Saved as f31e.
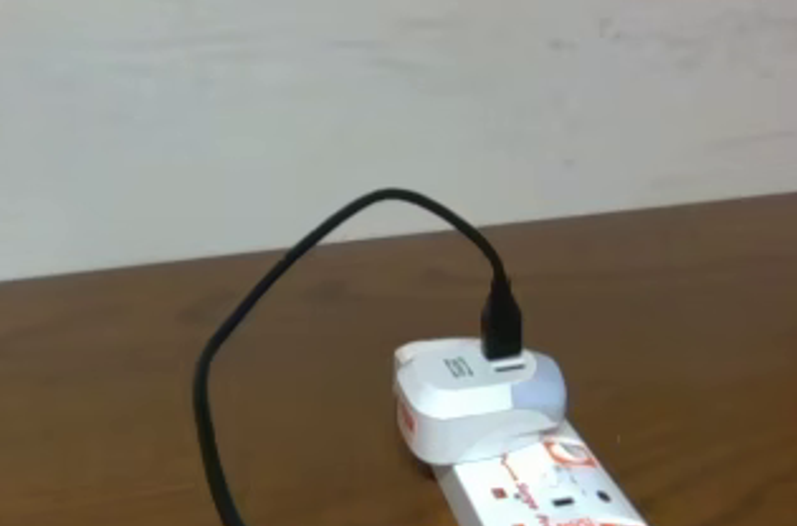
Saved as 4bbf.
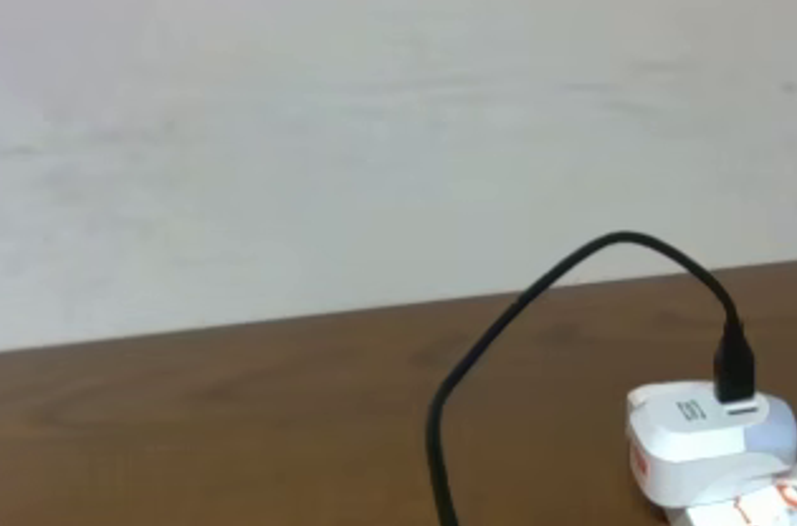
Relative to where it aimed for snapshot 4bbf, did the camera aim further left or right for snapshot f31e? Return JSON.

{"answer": "right"}

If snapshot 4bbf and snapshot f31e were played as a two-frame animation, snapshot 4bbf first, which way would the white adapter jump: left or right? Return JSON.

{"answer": "left"}

